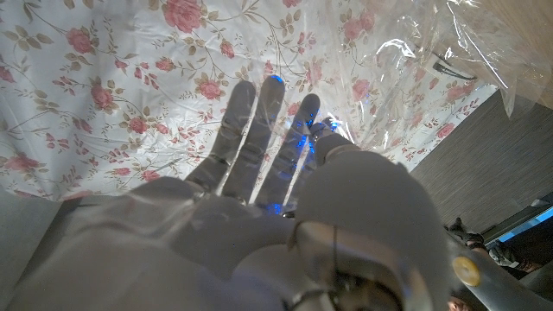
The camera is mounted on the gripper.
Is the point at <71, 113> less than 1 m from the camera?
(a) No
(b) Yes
b
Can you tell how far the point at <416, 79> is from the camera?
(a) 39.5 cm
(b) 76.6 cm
b
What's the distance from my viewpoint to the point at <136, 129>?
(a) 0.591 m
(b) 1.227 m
a
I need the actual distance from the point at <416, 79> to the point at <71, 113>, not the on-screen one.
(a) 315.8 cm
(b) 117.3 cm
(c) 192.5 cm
b
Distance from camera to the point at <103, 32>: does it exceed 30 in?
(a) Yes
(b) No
b
